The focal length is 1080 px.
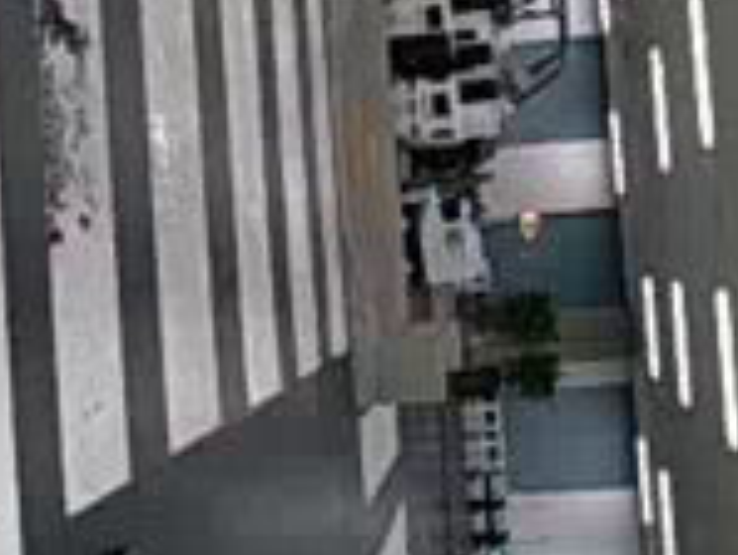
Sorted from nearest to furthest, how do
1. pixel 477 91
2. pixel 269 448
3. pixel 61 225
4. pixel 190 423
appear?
pixel 61 225
pixel 190 423
pixel 269 448
pixel 477 91

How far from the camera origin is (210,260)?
12.272ft

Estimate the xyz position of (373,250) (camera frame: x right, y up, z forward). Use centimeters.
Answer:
(3.1, 18.7, 712.1)

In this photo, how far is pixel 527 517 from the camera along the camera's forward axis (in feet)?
39.893

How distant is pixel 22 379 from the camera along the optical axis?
227.3cm

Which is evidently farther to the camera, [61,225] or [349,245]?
[349,245]

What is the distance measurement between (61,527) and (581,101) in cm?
981.0

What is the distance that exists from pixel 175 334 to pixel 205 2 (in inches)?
52.15

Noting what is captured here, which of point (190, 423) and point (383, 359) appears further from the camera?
point (383, 359)

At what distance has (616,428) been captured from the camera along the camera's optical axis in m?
11.853

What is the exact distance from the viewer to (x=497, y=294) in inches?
475.80

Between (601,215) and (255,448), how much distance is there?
805.9cm

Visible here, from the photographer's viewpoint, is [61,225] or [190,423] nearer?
[61,225]

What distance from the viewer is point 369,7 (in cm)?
738.0

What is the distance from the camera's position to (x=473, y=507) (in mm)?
12401

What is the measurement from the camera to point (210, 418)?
3.628 meters

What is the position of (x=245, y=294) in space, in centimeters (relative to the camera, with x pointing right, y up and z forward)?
(-48.0, -6.3, 418.1)

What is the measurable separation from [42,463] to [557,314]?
985.6cm

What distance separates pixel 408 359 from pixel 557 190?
528.7 cm

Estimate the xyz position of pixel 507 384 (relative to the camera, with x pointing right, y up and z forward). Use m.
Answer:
(1.554, -1.184, 12.211)

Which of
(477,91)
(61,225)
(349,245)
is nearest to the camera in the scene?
(61,225)

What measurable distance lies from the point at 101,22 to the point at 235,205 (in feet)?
4.400

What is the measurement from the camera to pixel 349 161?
697.5 cm
